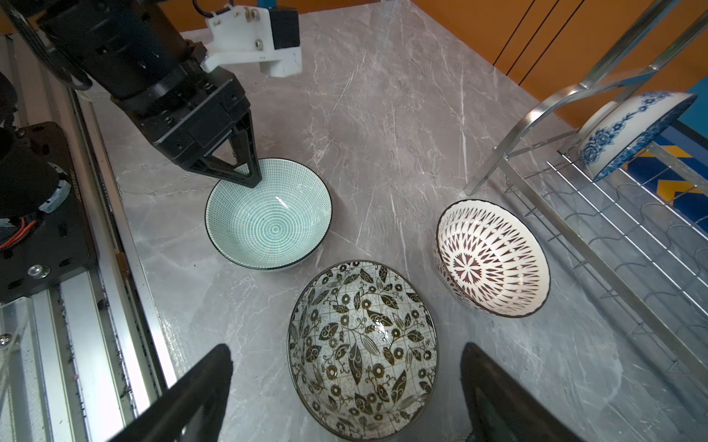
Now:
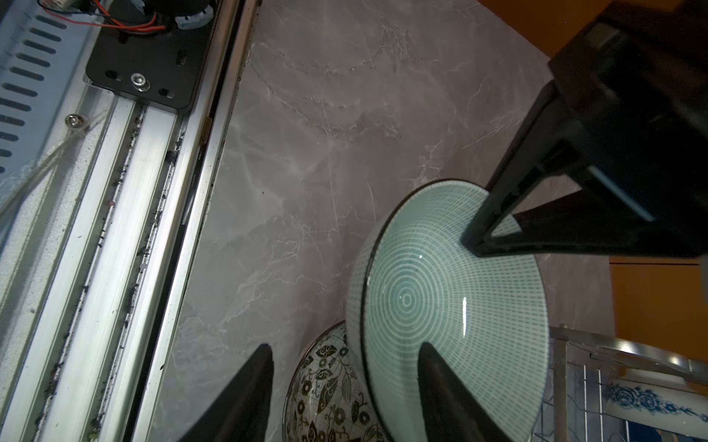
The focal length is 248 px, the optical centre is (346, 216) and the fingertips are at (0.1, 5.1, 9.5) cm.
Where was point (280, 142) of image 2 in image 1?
[184, 221]
